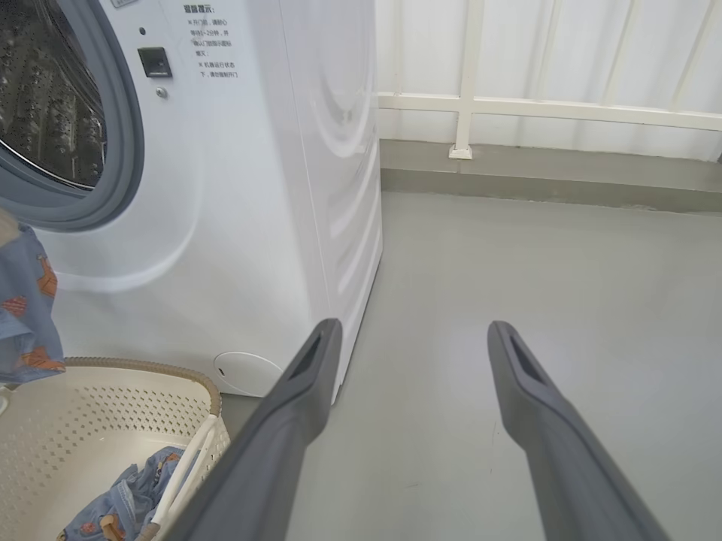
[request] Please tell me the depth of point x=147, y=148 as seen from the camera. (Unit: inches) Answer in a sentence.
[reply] In camera coordinates, point x=147, y=148 has a depth of 13.4 inches.
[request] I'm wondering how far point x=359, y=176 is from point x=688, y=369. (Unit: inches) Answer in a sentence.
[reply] Point x=359, y=176 lies at a distance from point x=688, y=369 of about 22.7 inches.
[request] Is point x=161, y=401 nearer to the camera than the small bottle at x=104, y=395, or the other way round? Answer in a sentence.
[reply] I don't see the small bottle anywhere in the frame.
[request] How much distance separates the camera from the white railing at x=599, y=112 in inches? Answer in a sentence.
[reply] From the viewpoint of this photo, the white railing at x=599, y=112 is 34.4 inches away.
